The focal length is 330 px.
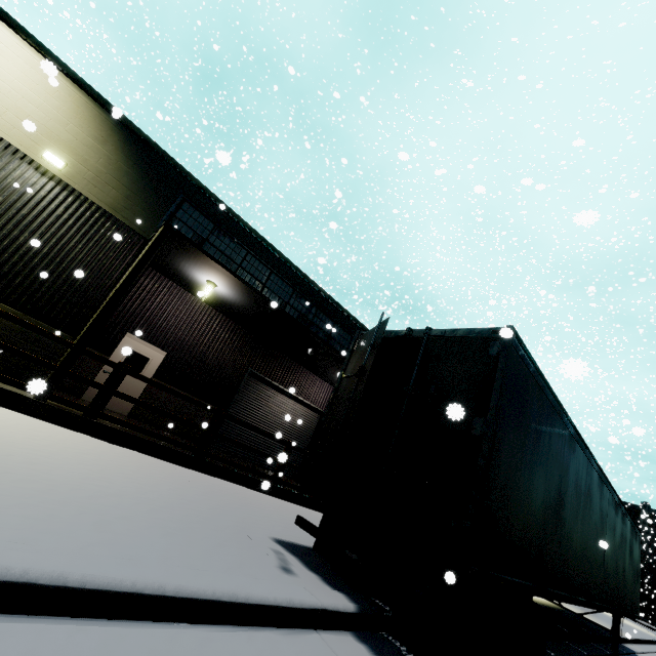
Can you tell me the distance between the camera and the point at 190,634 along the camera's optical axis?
2318 millimetres

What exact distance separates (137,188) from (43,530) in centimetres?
1020

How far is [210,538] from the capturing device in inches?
147

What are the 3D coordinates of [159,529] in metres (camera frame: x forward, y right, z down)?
(3.36, -1.73, 2.07)

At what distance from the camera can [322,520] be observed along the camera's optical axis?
4637 mm

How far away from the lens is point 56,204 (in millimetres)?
8734

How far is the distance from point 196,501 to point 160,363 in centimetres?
831

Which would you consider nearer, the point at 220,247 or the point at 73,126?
the point at 73,126

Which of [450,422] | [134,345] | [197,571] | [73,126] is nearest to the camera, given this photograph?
[197,571]

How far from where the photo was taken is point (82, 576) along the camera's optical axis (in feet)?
6.75

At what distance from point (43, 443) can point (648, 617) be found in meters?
79.1

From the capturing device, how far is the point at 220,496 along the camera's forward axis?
20.2 feet

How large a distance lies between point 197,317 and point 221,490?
25.7 ft

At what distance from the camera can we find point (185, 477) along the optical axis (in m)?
6.48

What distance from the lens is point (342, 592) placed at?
3.79m

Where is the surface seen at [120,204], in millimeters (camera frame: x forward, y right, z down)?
(9688, -6130, -3648)

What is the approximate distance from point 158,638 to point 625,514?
531 inches

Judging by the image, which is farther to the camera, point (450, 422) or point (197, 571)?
point (450, 422)

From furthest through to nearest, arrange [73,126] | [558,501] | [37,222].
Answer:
[73,126]
[37,222]
[558,501]

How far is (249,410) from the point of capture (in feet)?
47.7

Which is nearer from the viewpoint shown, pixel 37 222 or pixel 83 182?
pixel 37 222

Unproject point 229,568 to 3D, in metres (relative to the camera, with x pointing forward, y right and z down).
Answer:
(3.19, -0.96, 2.34)

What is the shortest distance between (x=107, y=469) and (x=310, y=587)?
10.7 ft
